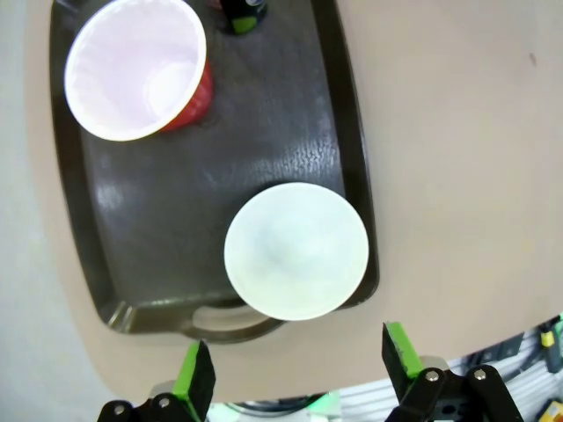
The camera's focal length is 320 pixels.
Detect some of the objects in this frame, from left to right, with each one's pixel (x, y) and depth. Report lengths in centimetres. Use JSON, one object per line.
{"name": "red plastic cup", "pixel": [137, 69], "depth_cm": 23.5}
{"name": "black serving tray", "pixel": [150, 217], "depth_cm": 29.2}
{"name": "white bowl", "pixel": [294, 251], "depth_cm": 24.9}

